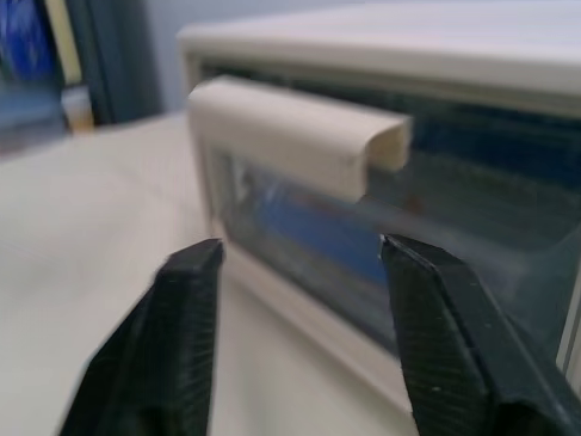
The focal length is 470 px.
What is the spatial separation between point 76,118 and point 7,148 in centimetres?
15.2

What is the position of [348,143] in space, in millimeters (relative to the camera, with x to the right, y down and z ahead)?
(21, -26, 166)

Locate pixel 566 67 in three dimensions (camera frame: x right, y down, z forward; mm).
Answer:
(79, -43, 134)

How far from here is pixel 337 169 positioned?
0.17m

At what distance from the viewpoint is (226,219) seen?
0.33 meters

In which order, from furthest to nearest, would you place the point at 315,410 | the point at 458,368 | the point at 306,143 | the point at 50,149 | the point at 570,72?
the point at 50,149 > the point at 315,410 > the point at 306,143 > the point at 570,72 > the point at 458,368

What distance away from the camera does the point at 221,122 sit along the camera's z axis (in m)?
0.23

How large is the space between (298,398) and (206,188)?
0.15 m

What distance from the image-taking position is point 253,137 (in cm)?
21.0

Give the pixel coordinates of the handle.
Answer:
(301, 135)

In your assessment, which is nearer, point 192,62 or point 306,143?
point 306,143

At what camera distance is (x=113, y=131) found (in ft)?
2.82

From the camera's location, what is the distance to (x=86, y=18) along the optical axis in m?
0.86

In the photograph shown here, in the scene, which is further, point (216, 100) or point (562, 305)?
point (216, 100)

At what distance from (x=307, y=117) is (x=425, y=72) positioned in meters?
0.05

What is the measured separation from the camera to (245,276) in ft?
1.05

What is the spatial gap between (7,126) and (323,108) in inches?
36.86

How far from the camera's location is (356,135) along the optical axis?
0.543 ft
